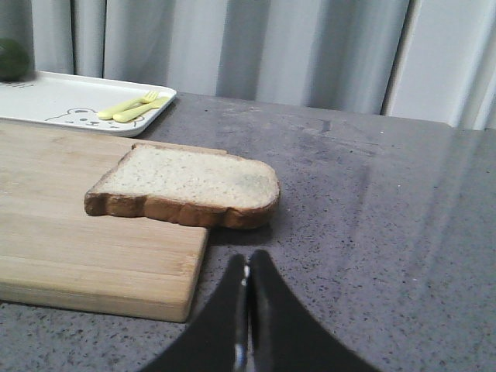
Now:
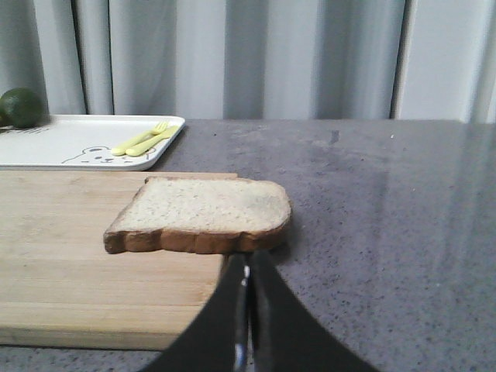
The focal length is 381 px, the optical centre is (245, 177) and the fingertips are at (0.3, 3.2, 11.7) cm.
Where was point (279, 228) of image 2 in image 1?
[266, 207]
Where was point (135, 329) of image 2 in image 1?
[110, 293]
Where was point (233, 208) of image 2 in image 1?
[221, 184]
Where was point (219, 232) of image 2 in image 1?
[205, 205]
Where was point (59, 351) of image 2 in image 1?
[26, 308]
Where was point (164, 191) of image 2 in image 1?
[152, 158]
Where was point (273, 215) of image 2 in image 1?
[261, 194]
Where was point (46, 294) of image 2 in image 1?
[19, 249]
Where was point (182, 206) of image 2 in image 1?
[169, 176]
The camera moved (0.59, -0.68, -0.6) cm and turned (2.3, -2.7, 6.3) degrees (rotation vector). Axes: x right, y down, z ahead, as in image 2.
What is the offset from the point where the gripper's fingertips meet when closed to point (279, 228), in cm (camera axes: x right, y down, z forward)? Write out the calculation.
Match in image 1: (266, 207)
Lens distortion: small
Without the rotation = (266, 207) rotated by (-2.3, 2.7, -6.3) degrees = (288, 219)
Shift in x = 288 − 279 = 9 px, too small to triangulate
Depth by eye ≈ 29.1 cm
Right of the camera = (x − centre x) × depth / focal length = (279 − 245) × 29.1 / 381 = 2.6 cm
Down from the camera = (y − centre y) × depth / focal length = (228 − 177) × 29.1 / 381 = 3.9 cm
From the fingertips = (right, down, depth) − fingertips = (2.6, 3.9, 29.1) − (0.3, 3.2, 11.7) = (2.3, 0.7, 17.4) cm
Between the fingers? no
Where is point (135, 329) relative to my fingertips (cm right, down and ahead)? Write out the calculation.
Match in image 1: (110, 293)
Lens distortion: small
Without the rotation = (110, 293) rotated by (-2.3, 2.7, -6.3) degrees = (142, 321)
Shift in y = 321 − 329 = -8 px, too small to triangulate
Depth by eye ≈ 21.8 cm
Right of the camera = (x − centre x) × depth / focal length = (135 − 245) × 21.8 / 381 = -6.3 cm
Down from the camera = (y − centre y) × depth / focal length = (329 − 177) × 21.8 / 381 = 8.7 cm
From the fingertips = (right, down, depth) − fingertips = (-6.3, 8.7, 21.8) − (0.3, 3.2, 11.7) = (-6.6, 5.5, 10.1) cm
Between the fingers? no
